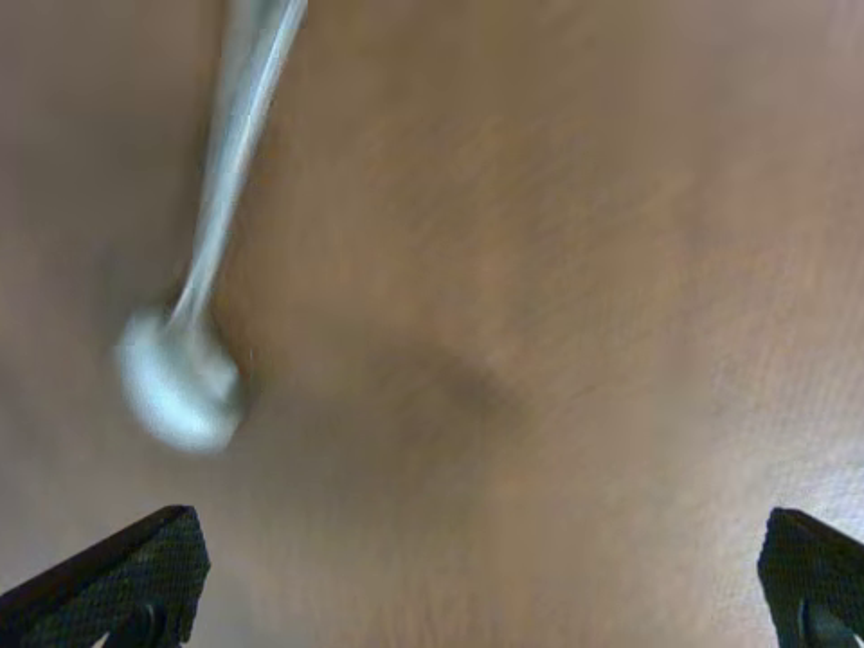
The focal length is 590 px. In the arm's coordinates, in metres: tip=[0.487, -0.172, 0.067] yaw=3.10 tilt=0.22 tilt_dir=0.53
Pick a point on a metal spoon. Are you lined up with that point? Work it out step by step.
Metal spoon: pixel (179, 368)
Where the gripper would land: (526, 315)
Gap right in the picture ~ -0.105 m
Gap up in the picture ~ -0.026 m
Picture right, in the arm's axes = (cos(yaw), sin(yaw)) = (cos(3.10), sin(3.10)) = (-0.999, 0.042)
Picture up, in the arm's axes = (-sin(yaw), cos(yaw)) = (-0.042, -0.999)
Move = gap right * picture right + gap up * picture up = -0.105 * (-0.999, 0.042) + (-0.026) * (-0.042, -0.999) = (0.106, 0.022) m
Target = tip + move = (0.487, -0.172) + (0.106, 0.022) = (0.593, -0.150) m
Length of the move = sqrt(0.106**2 + 0.022**2) = 0.108 m
Lined up (within 0.02 m)? 0.108 >= 0.02, so no
